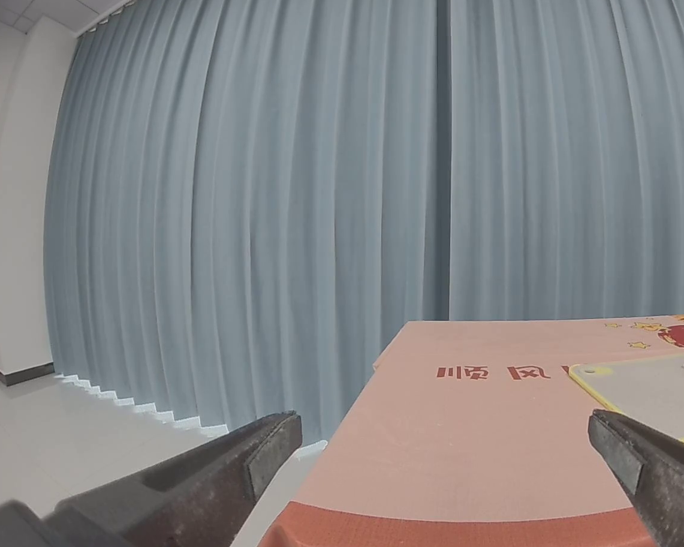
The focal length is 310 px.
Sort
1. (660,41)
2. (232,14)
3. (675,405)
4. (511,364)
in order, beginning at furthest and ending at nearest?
(232,14) > (660,41) > (511,364) > (675,405)

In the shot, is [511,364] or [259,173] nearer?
[511,364]

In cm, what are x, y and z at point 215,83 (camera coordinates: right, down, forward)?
(-69.9, -94.3, 146.0)

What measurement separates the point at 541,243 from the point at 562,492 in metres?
1.10

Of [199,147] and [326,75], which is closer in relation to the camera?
[326,75]

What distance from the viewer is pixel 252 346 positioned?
141.8 centimetres

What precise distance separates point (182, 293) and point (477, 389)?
61.71 inches

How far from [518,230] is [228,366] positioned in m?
1.43

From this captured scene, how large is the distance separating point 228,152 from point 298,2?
0.84 metres

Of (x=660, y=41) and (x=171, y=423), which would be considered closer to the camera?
(x=660, y=41)

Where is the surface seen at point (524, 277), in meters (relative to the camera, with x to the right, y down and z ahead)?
(0.691, 0.021, 1.059)

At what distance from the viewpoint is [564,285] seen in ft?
3.19

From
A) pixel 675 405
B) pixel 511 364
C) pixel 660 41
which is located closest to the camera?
pixel 675 405

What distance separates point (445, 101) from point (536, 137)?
0.40 meters

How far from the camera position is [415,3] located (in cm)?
110.3

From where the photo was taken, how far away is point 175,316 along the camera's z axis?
1589 mm

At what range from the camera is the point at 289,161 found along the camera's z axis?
4.290 feet

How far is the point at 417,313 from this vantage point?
113.3 cm

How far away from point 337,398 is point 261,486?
4.294ft

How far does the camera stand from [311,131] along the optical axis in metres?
1.30

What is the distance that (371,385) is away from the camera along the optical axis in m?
0.36

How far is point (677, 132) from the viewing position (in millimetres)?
726

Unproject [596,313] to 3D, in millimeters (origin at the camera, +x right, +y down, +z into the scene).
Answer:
(960, 169, 929)
